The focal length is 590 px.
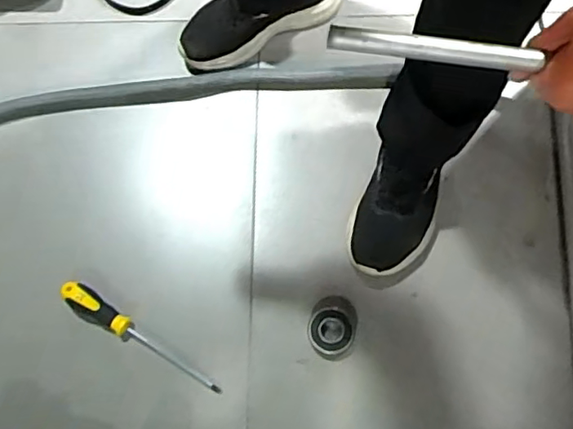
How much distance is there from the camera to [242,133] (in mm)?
870

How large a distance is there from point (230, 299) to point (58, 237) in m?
0.251

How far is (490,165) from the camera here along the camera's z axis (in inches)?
33.12

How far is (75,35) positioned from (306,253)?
51.1cm

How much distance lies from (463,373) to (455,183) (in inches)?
10.21

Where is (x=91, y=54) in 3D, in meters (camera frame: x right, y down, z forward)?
(-0.306, -0.252, 0.928)

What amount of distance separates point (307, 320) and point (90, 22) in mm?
591

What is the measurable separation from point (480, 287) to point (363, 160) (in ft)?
0.773

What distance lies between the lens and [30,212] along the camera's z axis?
84.7cm

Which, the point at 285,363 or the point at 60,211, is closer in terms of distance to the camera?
the point at 285,363

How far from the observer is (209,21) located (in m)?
0.858

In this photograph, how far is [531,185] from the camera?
0.827 meters

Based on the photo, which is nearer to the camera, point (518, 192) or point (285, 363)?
point (285, 363)

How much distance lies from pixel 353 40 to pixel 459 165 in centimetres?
53.6

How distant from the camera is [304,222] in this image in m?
0.819

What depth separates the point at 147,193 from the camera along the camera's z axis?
85.1cm

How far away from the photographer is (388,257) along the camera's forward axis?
760 mm

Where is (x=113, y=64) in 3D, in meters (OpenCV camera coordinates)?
(-0.269, -0.233, 0.916)

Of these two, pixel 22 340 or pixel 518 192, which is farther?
pixel 518 192

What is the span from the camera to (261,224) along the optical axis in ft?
2.690

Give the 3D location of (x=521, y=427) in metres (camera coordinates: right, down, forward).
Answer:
(0.284, 0.257, 0.713)
